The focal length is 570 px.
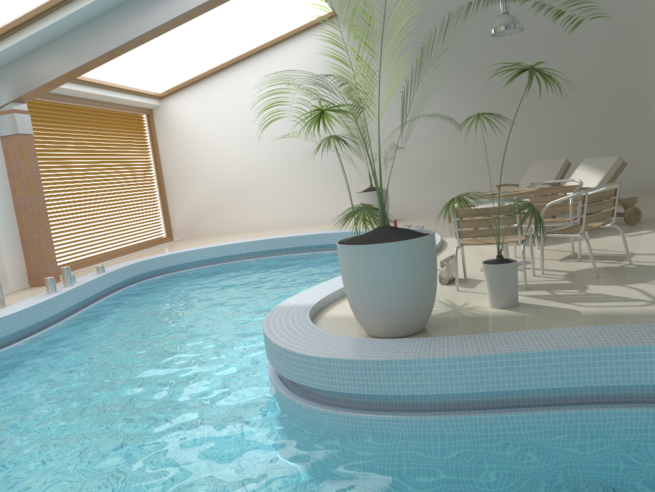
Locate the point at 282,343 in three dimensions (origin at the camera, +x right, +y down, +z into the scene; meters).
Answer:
(-0.29, 0.62, 3.61)

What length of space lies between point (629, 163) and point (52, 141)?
10657mm

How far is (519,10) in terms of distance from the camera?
10959 millimetres

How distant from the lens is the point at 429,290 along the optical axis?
11.9 feet

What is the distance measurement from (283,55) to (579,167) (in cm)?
685

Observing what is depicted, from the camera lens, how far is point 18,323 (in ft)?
19.8

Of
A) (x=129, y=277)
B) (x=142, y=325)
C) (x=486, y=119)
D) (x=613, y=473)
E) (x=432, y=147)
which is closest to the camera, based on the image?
(x=613, y=473)

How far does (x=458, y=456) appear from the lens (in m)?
2.64

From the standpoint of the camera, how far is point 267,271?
8614 millimetres

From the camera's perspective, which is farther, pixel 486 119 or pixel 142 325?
pixel 142 325

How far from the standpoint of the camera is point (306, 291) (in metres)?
5.12

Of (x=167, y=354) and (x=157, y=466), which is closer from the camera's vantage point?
(x=157, y=466)

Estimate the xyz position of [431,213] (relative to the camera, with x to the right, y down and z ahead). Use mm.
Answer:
(2154, -669, 11755)

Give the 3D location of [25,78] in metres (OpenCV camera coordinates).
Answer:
(-4.17, -2.31, 7.83)

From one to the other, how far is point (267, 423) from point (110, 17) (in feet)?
20.7

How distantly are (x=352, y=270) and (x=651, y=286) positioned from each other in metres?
2.28

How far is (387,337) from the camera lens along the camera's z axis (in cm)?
372

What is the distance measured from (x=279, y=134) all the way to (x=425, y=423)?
32.8ft

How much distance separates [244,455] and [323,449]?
1.34 feet

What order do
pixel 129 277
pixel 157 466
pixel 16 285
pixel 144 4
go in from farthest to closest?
pixel 129 277 > pixel 16 285 > pixel 144 4 > pixel 157 466

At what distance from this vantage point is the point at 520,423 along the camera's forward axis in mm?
2872

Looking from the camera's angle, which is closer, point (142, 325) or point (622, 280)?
point (622, 280)

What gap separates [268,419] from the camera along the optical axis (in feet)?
10.9
